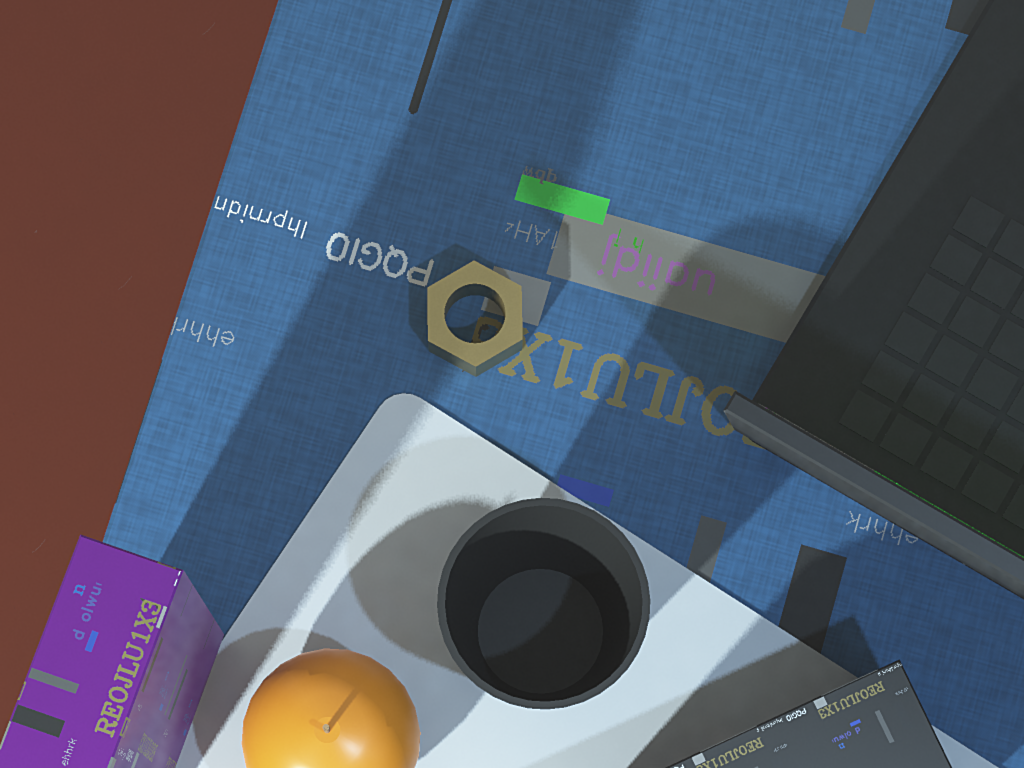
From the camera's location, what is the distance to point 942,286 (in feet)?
4.281

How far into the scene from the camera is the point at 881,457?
1.291 meters

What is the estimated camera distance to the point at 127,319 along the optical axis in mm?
2116

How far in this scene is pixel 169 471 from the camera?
130.0 centimetres

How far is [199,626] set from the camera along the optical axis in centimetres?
120.3

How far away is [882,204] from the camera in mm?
1313

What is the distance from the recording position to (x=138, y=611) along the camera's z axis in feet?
3.642

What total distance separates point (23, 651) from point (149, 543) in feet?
2.630

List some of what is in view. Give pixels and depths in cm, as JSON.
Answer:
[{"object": "cup", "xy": [543, 603], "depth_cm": 128.4}]

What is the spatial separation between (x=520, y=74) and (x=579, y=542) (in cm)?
21.5

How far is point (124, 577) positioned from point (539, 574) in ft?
0.748

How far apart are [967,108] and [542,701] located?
320 millimetres

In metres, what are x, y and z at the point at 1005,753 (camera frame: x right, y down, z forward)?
(0.198, 0.149, 1.278)

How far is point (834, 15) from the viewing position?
1.342m

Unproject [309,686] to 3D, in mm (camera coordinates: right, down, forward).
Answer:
(-78, 116, 1221)
